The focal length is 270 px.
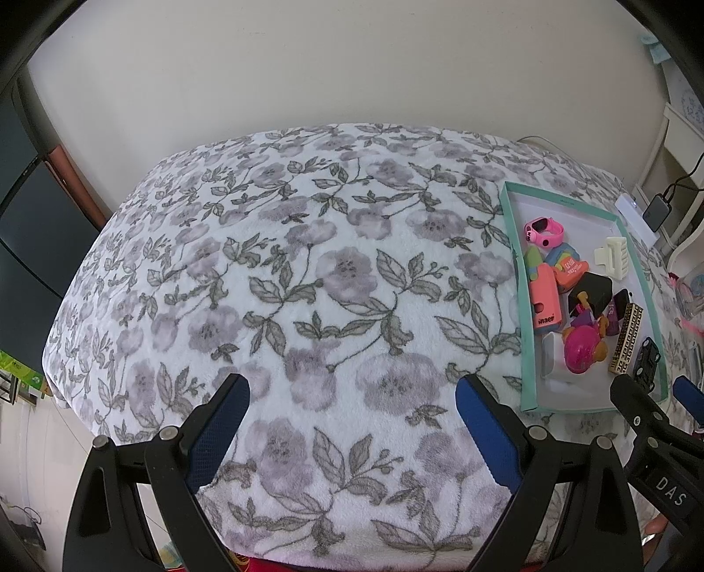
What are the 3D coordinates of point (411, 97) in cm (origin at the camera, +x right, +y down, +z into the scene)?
(12.5, -42.2, 42.9)

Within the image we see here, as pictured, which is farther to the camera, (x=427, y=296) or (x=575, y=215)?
(x=575, y=215)

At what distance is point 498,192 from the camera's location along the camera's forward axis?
33.2 centimetres

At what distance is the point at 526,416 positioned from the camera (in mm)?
194

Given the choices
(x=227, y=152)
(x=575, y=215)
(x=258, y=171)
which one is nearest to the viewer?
(x=575, y=215)

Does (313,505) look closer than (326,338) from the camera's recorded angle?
Yes

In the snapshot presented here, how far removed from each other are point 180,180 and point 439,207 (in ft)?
1.830

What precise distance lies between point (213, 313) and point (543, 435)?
32.1 cm

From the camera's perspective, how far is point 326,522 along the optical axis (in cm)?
17.2

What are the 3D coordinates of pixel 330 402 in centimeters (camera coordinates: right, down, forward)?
(-1.8, 8.8, 22.8)

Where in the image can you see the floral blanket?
(308,286)

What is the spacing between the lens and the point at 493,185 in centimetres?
33.8

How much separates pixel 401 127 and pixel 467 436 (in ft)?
1.734

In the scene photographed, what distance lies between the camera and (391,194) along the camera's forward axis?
0.350 metres

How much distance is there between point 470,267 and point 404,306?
0.297 ft

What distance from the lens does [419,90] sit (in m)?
0.411

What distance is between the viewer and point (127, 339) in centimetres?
28.8

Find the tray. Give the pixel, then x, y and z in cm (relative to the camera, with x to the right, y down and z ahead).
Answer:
(517, 247), at (18.3, -6.1, 25.4)

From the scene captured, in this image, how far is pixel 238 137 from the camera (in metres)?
0.541
